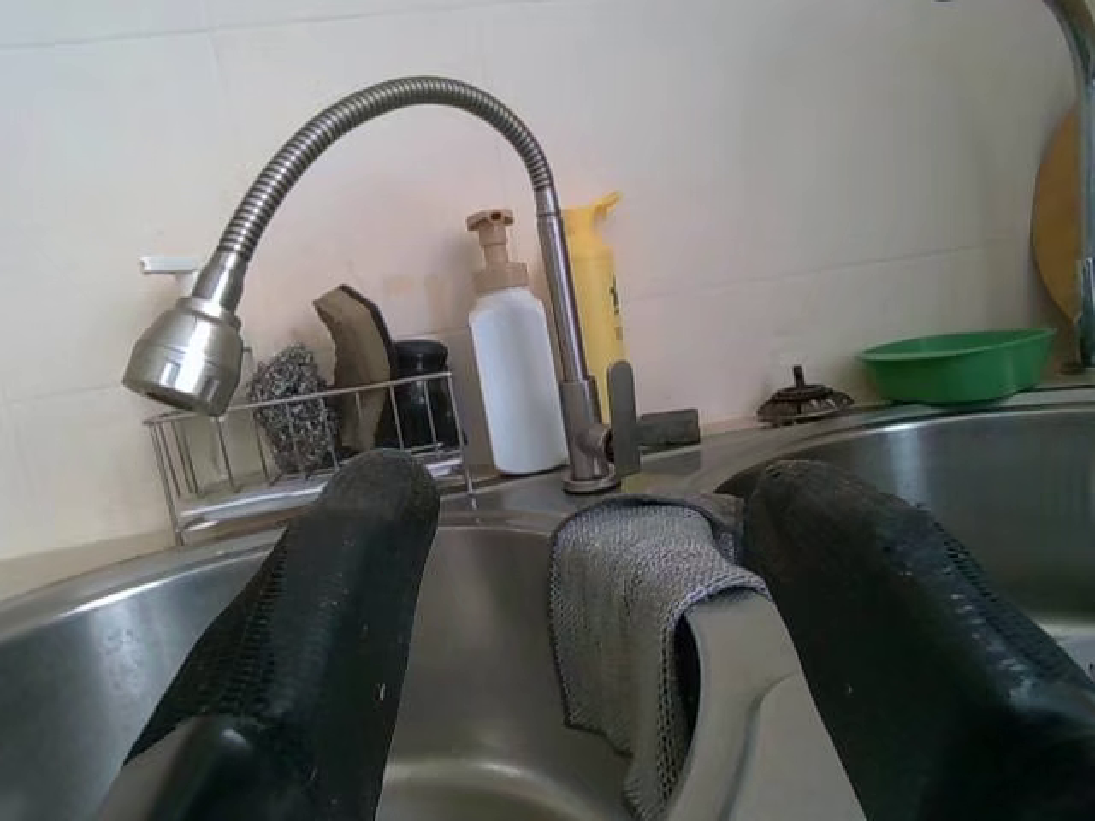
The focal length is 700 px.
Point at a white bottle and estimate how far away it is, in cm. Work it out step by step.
Pixel: (507, 320)
Edge pixels: (488, 210), (534, 471)
Span in pixels = √((534 − 488)² + (471 − 210)²) = 265 px
True span ≈ 19.0 cm
Depth = focal length × true span ÷ span in pixels = 700 × 19.0 ÷ 265 = 50.2 cm
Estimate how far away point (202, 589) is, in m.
0.430
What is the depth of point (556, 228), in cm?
44.1
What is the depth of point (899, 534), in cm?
7.1
